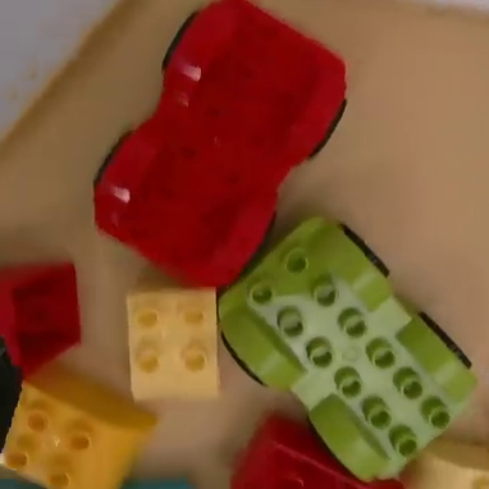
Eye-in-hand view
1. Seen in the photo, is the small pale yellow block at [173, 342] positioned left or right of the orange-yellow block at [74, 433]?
right
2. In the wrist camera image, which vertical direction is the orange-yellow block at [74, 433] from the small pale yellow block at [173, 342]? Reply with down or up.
down
